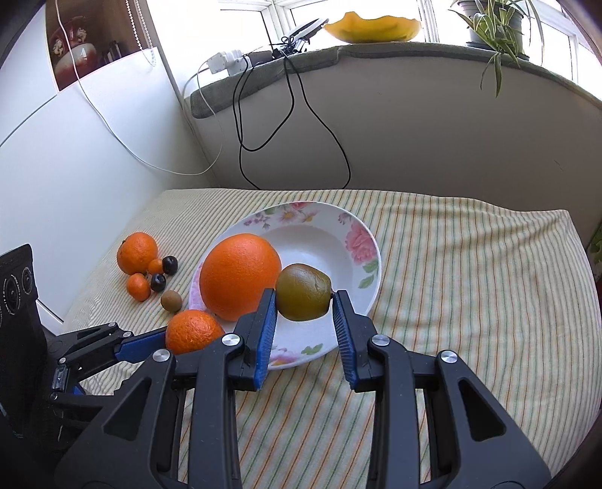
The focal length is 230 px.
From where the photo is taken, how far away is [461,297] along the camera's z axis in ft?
0.524

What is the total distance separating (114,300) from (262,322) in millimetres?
341

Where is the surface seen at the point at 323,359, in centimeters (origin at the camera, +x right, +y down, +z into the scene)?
(1.6, 9.3, 16.0)

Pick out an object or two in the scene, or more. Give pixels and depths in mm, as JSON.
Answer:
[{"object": "greenish-brown kiwi", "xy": [304, 292], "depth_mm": 111}, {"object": "large orange", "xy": [240, 275], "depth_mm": 165}, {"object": "small orange", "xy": [194, 335], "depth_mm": 109}, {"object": "white floral plate", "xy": [361, 286], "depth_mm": 172}, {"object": "brown kiwi", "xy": [171, 301], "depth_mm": 222}]

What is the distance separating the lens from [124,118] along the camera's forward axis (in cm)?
37.8

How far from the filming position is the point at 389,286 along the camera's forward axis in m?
0.191

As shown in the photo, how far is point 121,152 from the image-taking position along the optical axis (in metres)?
0.399

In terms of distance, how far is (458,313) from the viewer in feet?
0.498

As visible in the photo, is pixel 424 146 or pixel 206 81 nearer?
pixel 424 146

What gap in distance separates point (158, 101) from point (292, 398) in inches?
26.92

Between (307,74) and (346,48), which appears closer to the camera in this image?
(346,48)

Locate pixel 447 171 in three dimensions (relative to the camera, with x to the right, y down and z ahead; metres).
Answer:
(0.290, -0.133, 0.384)

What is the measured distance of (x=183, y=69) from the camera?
1.532ft

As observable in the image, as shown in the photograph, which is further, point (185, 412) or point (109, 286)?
point (109, 286)

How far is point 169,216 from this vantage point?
0.399 metres

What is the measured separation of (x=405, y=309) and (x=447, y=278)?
0.051 metres

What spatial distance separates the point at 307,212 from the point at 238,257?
10.4 centimetres

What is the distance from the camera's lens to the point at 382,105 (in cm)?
35.1
